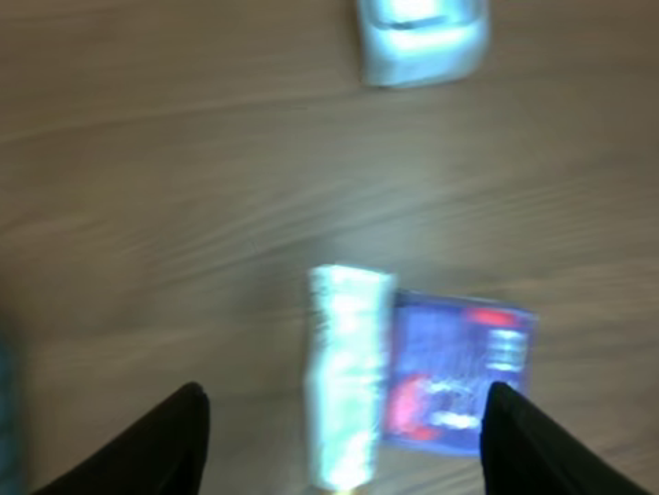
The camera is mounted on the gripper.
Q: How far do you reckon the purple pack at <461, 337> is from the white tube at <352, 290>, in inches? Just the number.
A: 4.1
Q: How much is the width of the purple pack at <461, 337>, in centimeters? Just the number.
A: 11.5
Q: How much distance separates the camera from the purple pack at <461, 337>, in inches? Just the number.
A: 15.1
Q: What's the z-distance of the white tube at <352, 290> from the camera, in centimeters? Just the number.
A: 40.8
